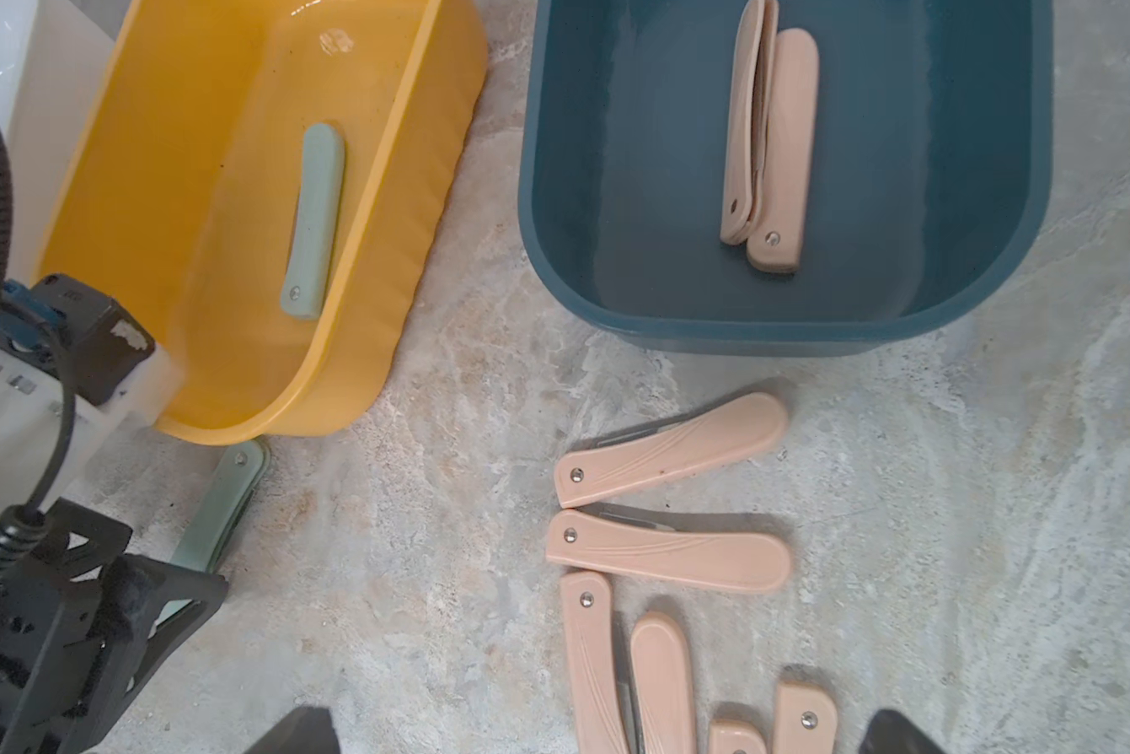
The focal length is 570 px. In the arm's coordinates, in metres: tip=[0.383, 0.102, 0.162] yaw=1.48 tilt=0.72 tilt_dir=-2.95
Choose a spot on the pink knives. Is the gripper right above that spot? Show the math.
Pink knives: pixel (669, 556)
Spot straight below the gripper: (679, 621)
Error right in the image ≈ -0.003 m
Error up in the image ≈ 0.024 m
Image right, in the arm's axes = (cos(yaw), sin(yaw)) = (cos(1.48), sin(1.48)) = (0.091, 0.996)
Image up, in the arm's axes = (-sin(yaw), cos(yaw)) = (-0.996, 0.091)
Move = error right · image right + error up · image up = -0.003 · (0.091, 0.996) + 0.024 · (-0.996, 0.091) = (-0.024, -0.001) m
Target = tip + move = (0.383, 0.102) + (-0.024, -0.001) = (0.359, 0.101) m
Length of the move = √((-0.024)² + (-0.001)²) = 0.024 m
Lined up (within 0.02 m)? 0.024 ≥ 0.02, so no
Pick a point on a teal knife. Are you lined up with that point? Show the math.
Teal knife: pixel (225, 497)
Spot straight below the gripper: (679, 621)
Error right in the image ≈ -0.231 m
Error up in the image ≈ 0.048 m
Image right, in the arm's axes = (cos(yaw), sin(yaw)) = (cos(1.48), sin(1.48)) = (0.091, 0.996)
Image up, in the arm's axes = (-sin(yaw), cos(yaw)) = (-0.996, 0.091)
Move = error right · image right + error up · image up = -0.231 · (0.091, 0.996) + 0.048 · (-0.996, 0.091) = (-0.069, -0.226) m
Target = tip + move = (0.383, 0.102) + (-0.069, -0.226) = (0.314, -0.124) m
Length of the move = √((-0.069)² + (-0.226)²) = 0.236 m
Lined up (within 0.02 m)? 0.236 ≥ 0.02, so no
